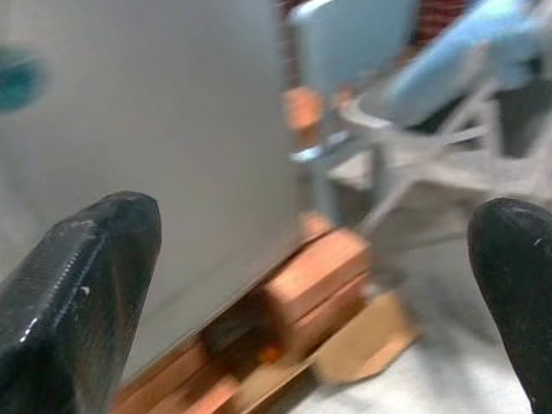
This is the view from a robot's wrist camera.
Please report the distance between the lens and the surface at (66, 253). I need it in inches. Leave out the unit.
2.7
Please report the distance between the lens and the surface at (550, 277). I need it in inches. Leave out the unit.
2.9
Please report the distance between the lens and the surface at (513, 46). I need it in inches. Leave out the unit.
27.9
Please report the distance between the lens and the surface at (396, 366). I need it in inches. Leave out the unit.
38.4
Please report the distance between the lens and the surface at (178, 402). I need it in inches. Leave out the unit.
35.4
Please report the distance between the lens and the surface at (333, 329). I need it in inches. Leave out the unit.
39.4
